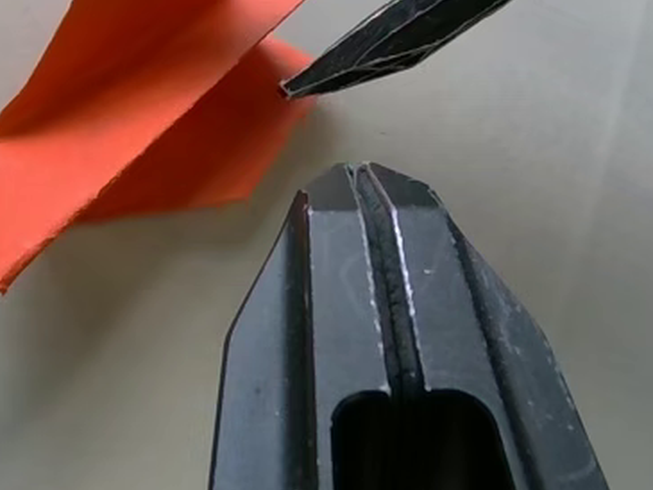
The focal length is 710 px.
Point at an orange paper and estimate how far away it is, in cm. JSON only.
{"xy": [149, 109], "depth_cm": 19.4}
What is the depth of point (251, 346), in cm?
6.4
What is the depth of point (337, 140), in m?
0.257
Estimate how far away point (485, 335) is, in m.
0.066
